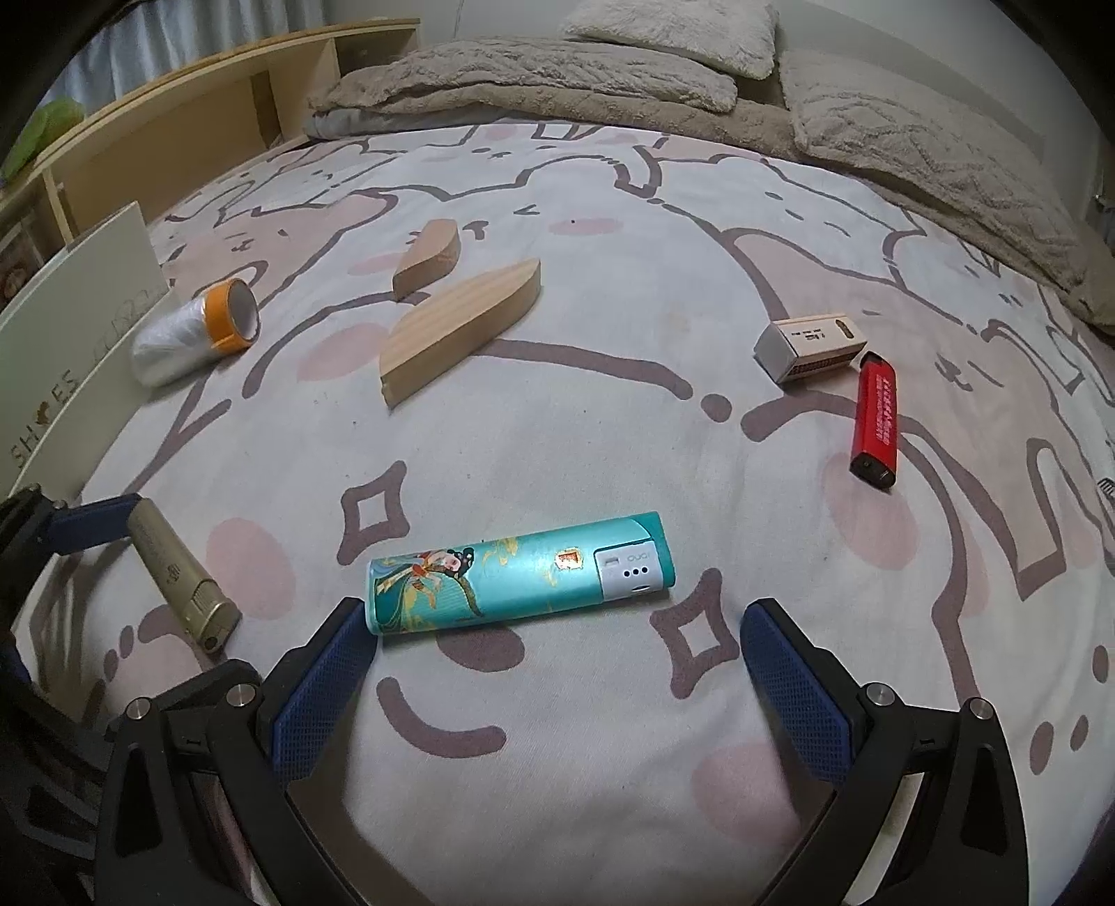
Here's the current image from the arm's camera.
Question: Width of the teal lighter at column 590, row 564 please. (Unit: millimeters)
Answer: 20 millimeters

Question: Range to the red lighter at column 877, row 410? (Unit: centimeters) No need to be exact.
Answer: 13 centimeters

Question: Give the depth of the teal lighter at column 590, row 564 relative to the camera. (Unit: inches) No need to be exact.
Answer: 4 inches

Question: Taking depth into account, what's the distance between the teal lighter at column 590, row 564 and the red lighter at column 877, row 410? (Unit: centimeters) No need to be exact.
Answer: 13 centimeters

